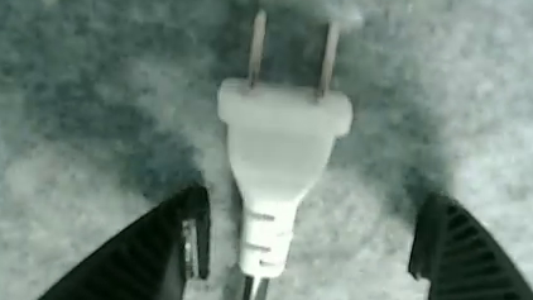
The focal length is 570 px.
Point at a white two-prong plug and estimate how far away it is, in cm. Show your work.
Pixel: (284, 128)
Endpoints: (227, 150), (346, 133)
Span in the image = √((346 − 227)² + (150 − 133)²) = 120 px
Real span ≈ 2.3 cm
Distance = focal length × real span ÷ span in the image = 570 × 2.3 ÷ 120 = 10.9 cm
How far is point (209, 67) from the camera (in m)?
0.105
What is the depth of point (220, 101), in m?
0.106
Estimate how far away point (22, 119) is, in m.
0.109
